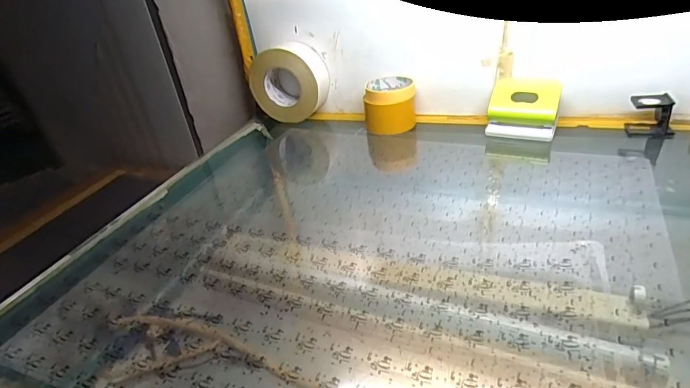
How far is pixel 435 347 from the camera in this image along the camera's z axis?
0.338 metres

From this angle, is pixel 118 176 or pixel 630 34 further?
pixel 118 176

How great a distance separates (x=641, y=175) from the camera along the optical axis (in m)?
0.513

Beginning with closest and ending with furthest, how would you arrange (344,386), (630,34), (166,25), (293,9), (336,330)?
(344,386) < (336,330) < (630,34) < (293,9) < (166,25)

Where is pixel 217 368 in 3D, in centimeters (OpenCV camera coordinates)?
(-10.7, 14.7, 34.7)

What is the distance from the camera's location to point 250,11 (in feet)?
2.553

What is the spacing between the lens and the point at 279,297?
0.408 meters

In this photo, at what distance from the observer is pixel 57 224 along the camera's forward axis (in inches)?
40.30

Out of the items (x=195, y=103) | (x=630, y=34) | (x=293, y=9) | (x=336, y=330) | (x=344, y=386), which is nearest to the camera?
(x=344, y=386)

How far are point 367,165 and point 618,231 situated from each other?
327 mm

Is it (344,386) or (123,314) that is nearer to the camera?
(344,386)

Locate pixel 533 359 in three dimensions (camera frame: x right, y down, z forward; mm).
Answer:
(145, 127, 317)

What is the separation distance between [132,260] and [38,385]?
0.518 ft

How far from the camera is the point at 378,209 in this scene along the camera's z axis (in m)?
0.518

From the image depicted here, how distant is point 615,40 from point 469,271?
0.510 metres

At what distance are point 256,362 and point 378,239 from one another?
0.618ft

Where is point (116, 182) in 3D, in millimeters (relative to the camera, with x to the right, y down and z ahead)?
(-640, -31, 1156)

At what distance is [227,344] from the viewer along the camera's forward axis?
1.198 ft

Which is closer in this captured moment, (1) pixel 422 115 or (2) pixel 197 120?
(1) pixel 422 115

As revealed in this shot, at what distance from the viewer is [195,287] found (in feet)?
1.420

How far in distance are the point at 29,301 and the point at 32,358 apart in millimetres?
106

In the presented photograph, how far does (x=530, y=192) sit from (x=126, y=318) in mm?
477

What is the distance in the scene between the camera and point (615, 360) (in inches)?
12.20
